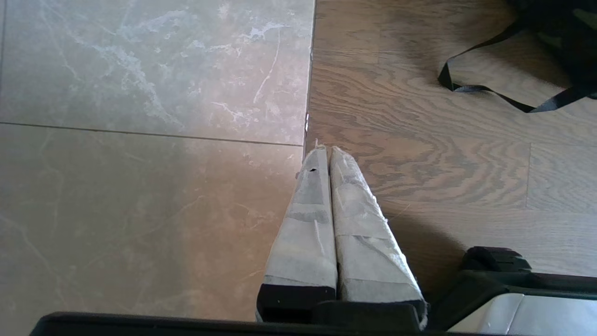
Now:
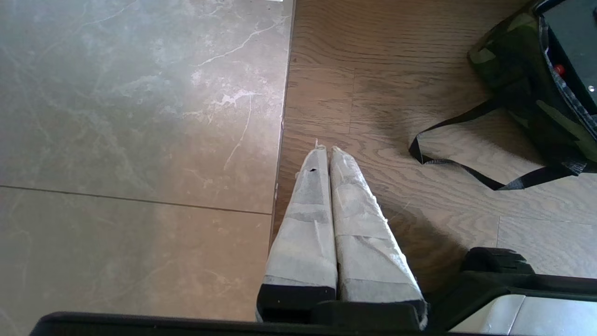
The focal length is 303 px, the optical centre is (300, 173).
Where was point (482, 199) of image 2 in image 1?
[513, 127]
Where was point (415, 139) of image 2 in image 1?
[444, 67]
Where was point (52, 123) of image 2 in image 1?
[79, 61]
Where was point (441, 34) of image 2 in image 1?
out of view
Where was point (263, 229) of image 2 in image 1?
[295, 161]
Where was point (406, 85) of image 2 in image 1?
[434, 14]
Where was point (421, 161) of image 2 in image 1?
[452, 88]
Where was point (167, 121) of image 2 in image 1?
[196, 55]
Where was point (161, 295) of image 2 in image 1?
[193, 231]
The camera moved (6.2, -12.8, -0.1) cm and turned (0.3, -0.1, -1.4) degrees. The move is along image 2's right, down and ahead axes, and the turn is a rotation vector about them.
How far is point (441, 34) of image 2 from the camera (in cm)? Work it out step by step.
Match in image 1: out of view, so can't triangulate
Depth ≈ 58.1 cm
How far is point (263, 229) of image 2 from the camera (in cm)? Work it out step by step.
Match in image 1: (295, 161)
Lens distortion: small
Without the rotation = (295, 161) rotated by (-0.3, 0.1, 1.4) degrees = (296, 162)
Parallax in y = 162 - 229 = -67 px
Pixels from centre = 162 - 173 = -11 px
Depth = (focal length × move down - pixels from centre × move ahead) / parallax = (303 × (-12.8) - (-11) × (-0.1)) / (-67) = (-3878.4 - 1.1) / (-67) = -3879.5 / (-67) = 57.9 cm
